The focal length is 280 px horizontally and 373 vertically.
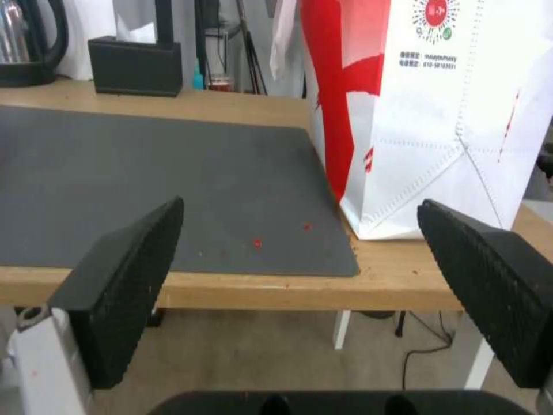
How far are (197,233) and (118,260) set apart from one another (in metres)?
0.241

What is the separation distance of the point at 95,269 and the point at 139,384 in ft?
3.817

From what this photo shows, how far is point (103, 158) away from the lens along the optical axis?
432mm

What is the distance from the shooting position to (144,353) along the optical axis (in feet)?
3.688

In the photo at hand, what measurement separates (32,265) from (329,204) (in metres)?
0.332

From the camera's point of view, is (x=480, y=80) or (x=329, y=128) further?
(x=329, y=128)

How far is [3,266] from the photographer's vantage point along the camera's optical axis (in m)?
0.255

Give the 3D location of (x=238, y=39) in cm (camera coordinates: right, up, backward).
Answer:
(-31.5, 104.9, -231.8)

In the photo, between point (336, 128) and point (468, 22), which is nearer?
point (468, 22)

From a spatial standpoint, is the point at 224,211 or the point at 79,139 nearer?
the point at 224,211

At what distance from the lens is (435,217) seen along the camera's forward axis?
0.112 metres

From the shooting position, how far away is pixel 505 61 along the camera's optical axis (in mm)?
270

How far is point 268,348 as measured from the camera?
1.207 meters

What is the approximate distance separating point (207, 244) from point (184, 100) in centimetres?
52.0

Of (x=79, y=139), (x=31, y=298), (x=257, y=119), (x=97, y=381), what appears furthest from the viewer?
(x=257, y=119)

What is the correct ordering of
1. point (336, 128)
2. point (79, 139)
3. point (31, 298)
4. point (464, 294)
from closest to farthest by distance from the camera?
point (464, 294) < point (31, 298) < point (336, 128) < point (79, 139)

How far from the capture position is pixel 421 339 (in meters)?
1.339

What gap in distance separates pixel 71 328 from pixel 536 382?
0.397ft

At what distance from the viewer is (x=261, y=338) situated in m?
1.241

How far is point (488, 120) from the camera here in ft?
0.941

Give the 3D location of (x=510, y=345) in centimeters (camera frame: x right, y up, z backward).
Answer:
(6.8, -3.0, -7.9)

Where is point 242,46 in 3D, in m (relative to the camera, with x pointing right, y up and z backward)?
(-0.298, 1.050, -2.421)

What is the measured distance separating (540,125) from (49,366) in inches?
16.23
